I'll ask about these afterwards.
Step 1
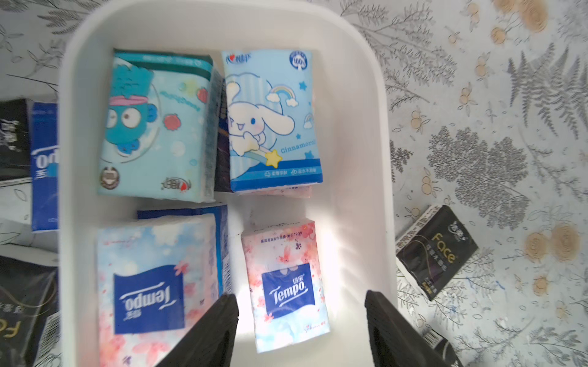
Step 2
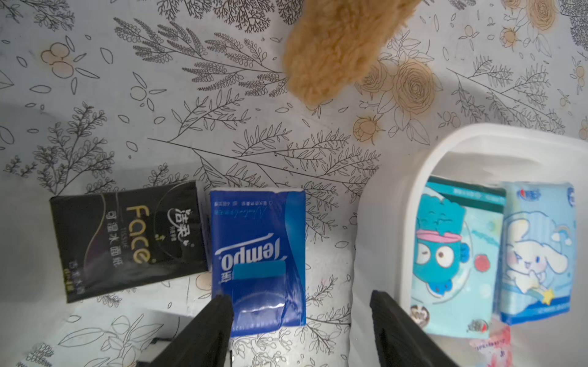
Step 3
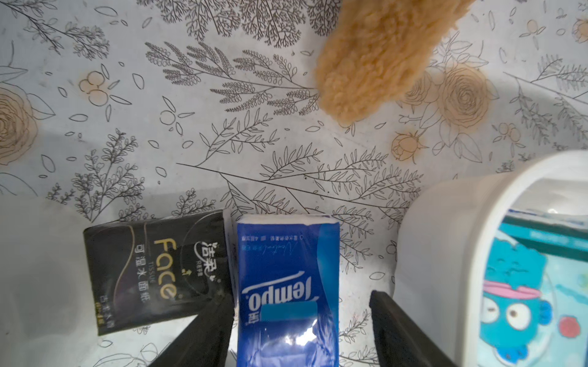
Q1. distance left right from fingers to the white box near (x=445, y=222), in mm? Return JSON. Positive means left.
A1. {"left_mm": -65}

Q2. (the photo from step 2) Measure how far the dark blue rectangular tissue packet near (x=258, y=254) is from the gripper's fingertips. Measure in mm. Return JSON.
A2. {"result_mm": 30}

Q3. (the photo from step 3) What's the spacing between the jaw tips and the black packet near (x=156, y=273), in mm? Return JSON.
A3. {"result_mm": 67}

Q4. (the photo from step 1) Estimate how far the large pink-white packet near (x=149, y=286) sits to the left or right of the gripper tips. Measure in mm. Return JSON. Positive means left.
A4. {"left_mm": 72}

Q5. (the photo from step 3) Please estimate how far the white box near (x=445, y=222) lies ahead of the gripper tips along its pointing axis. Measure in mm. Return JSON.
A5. {"result_mm": 12}

